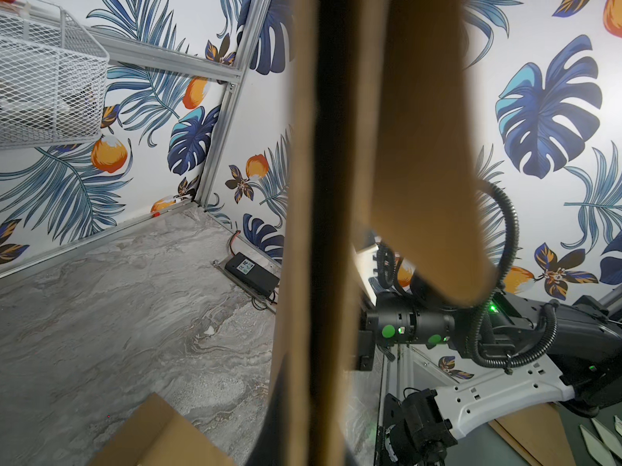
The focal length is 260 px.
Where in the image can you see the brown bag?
(420, 161)

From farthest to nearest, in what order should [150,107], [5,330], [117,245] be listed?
[117,245] → [150,107] → [5,330]

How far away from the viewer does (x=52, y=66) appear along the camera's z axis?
0.25 meters

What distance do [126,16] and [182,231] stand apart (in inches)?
18.18

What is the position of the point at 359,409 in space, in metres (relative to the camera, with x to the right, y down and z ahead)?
(0.103, 0.358, 0.589)

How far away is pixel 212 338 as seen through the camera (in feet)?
1.78

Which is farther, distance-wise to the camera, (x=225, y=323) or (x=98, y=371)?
(x=225, y=323)

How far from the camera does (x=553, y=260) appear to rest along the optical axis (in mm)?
610

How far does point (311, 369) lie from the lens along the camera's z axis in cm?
8.1

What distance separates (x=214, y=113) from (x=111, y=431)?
70.4 centimetres

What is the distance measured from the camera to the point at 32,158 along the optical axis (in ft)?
1.32

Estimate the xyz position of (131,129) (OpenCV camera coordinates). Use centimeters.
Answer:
(-38.1, -20.6, 53.1)

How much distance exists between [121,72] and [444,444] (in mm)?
843

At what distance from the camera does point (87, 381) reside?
15.62 inches

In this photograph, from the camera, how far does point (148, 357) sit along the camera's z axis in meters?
0.46

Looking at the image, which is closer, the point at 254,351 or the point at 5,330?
the point at 5,330

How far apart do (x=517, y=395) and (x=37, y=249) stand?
0.90m

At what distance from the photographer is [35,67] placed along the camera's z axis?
24.2 cm
